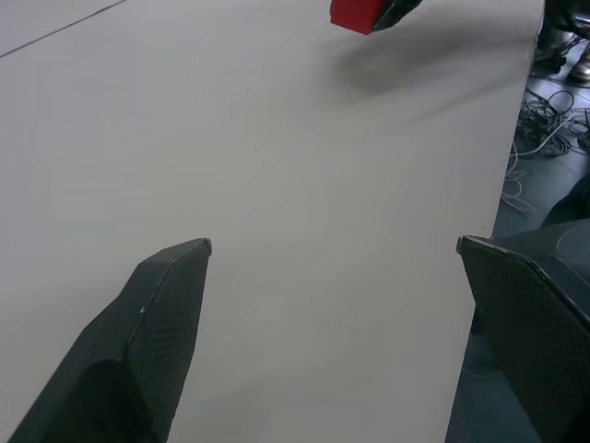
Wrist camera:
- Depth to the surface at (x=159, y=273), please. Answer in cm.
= 7.1
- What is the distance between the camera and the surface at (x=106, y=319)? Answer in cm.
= 6.2
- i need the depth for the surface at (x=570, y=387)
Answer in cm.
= 6.1
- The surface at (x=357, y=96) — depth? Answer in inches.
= 9.9
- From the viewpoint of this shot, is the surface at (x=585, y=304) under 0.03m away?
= Nope
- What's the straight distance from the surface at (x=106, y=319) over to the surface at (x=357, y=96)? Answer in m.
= 0.229
